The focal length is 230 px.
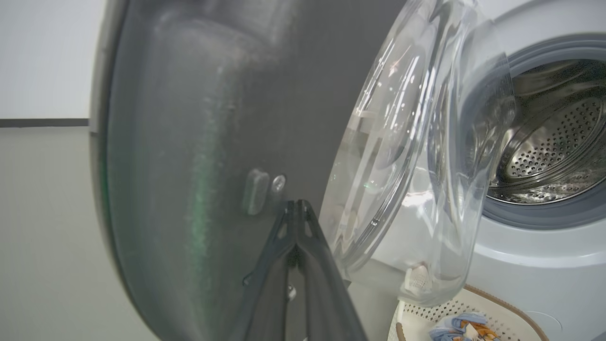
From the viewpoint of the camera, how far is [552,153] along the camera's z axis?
58.8 centimetres

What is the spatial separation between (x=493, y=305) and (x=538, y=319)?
0.105 m

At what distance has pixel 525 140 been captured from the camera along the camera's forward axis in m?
0.607

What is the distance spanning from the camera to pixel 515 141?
24.38 inches

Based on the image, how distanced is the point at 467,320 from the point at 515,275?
0.436 ft

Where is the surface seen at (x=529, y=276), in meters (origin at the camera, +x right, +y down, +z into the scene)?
(0.448, 0.215, 0.438)

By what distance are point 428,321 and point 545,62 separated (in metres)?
0.559

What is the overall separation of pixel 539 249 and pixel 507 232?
64 millimetres

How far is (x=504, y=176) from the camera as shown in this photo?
65.9 cm

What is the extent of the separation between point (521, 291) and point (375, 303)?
30.1 cm

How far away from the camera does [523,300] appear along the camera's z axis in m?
0.462

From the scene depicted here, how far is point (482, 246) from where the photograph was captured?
47.3cm

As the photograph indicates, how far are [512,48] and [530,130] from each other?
397 millimetres

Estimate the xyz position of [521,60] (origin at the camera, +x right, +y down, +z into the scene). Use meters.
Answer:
(0.330, -0.160, 0.333)

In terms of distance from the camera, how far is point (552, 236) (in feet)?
1.346

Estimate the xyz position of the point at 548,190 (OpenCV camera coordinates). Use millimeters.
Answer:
(663, 60, 599)

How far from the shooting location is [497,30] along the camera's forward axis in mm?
327

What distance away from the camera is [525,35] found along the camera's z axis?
31.8cm
